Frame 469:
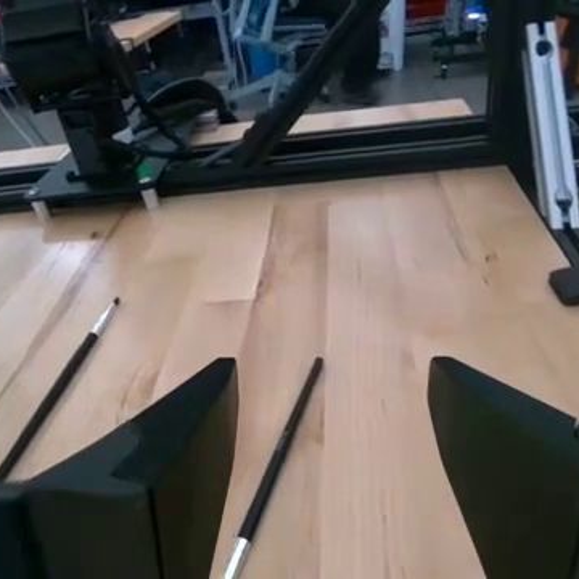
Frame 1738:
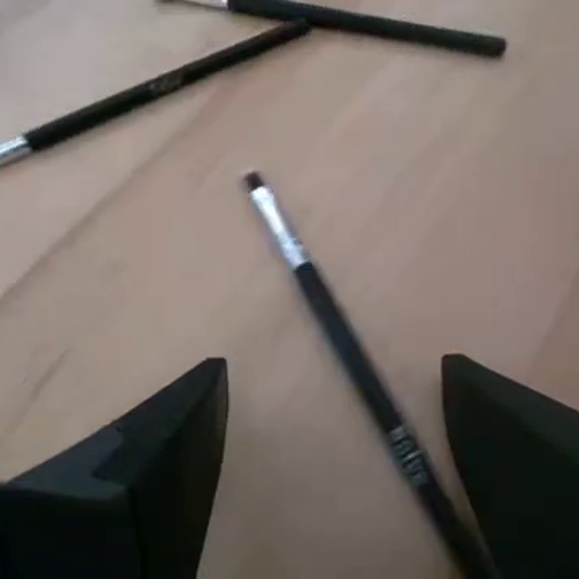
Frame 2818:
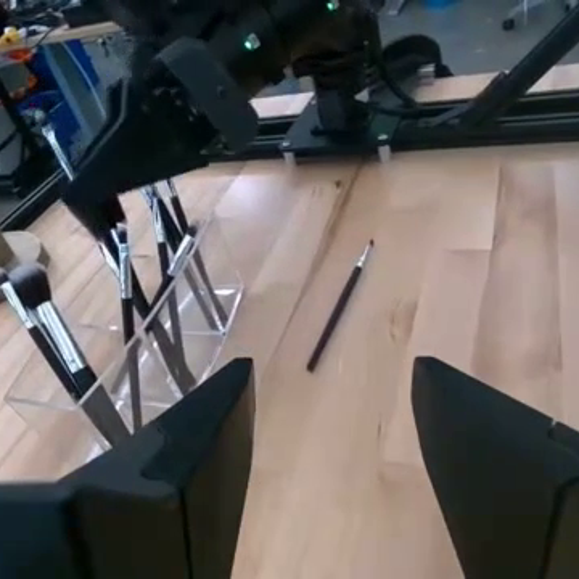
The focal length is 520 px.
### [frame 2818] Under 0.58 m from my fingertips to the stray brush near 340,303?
yep

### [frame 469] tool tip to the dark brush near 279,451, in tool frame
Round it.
left 0.02 m / down 0.09 m / forward 0.10 m

